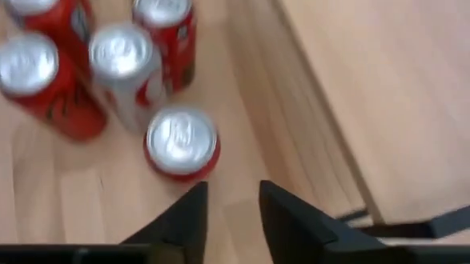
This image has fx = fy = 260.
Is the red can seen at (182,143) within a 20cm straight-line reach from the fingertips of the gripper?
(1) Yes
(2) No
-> (1) Yes
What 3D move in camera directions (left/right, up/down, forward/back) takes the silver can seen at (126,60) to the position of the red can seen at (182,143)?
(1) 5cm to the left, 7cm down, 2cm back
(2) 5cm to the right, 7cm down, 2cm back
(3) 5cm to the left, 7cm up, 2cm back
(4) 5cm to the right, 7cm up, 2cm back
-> (2) 5cm to the right, 7cm down, 2cm back
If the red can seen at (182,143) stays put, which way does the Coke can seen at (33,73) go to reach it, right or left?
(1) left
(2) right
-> (2) right
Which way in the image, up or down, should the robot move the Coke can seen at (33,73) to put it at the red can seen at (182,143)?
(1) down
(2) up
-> (1) down
